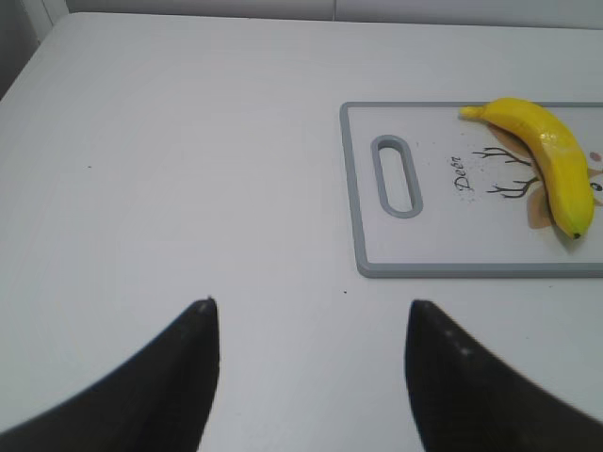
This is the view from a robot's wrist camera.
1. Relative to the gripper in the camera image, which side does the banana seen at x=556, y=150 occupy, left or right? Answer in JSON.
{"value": "right"}
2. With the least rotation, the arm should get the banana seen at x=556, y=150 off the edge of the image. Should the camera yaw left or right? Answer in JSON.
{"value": "left"}
